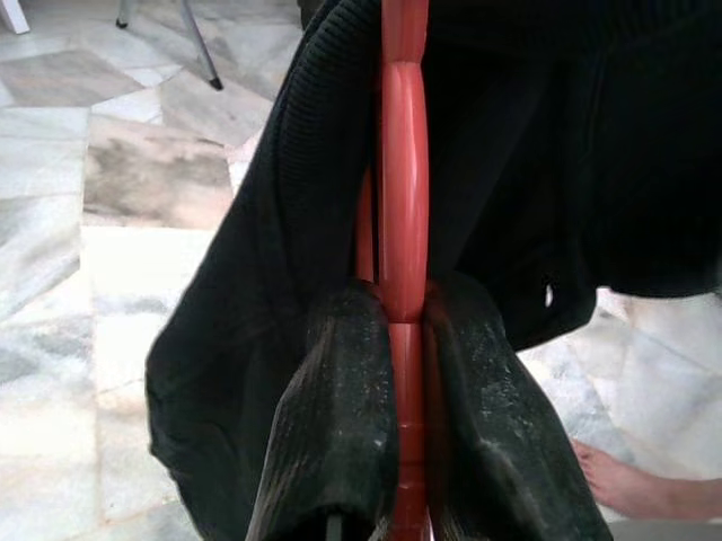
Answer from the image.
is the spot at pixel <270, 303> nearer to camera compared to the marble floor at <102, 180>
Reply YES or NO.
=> YES
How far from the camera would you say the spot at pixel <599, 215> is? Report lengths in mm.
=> ~148 mm
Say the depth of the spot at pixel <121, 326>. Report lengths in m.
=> ~0.804 m
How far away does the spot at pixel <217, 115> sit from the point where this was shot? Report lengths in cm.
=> ~119.2 cm
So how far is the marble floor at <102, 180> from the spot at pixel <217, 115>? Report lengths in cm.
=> ~34.9 cm
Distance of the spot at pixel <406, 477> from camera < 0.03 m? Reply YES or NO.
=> NO
